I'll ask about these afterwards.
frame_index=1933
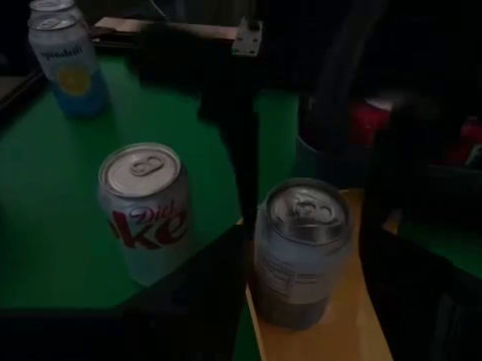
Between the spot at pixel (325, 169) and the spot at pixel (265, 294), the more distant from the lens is the spot at pixel (325, 169).
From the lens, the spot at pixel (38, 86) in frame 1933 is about 544 mm away.
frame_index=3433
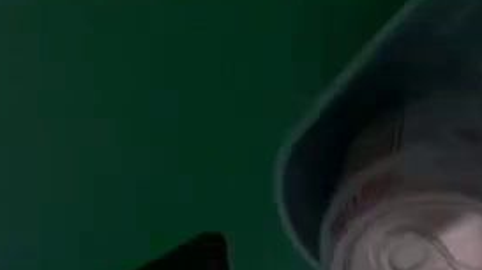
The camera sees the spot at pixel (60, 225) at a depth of 314 mm.
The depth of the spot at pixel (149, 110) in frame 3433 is 279 mm.
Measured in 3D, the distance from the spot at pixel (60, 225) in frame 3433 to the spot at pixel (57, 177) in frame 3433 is 27 mm.
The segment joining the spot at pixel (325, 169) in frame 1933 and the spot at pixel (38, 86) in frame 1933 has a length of 482 mm.
